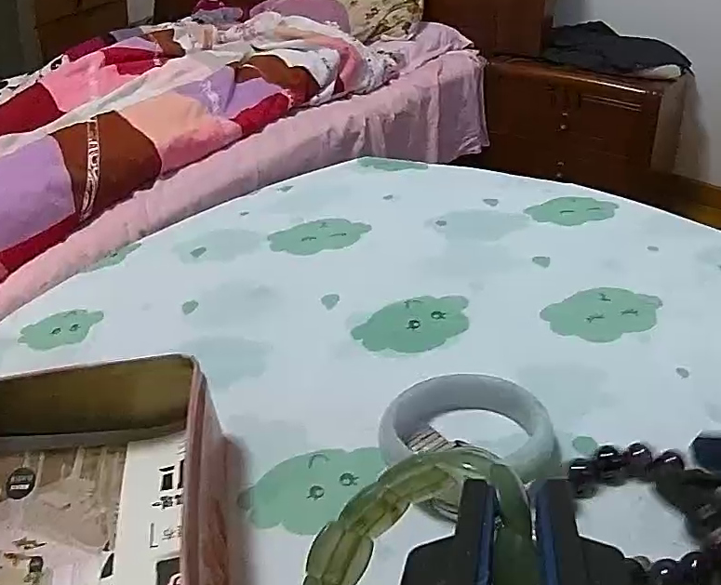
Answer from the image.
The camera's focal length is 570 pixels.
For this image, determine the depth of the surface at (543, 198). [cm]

Around 41.6 centimetres.

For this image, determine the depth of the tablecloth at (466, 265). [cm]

Around 35.2 centimetres.

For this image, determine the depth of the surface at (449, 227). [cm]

Around 39.1 centimetres.

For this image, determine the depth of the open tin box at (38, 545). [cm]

Around 20.9 centimetres.

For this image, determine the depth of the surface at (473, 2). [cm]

Around 161.3 centimetres.

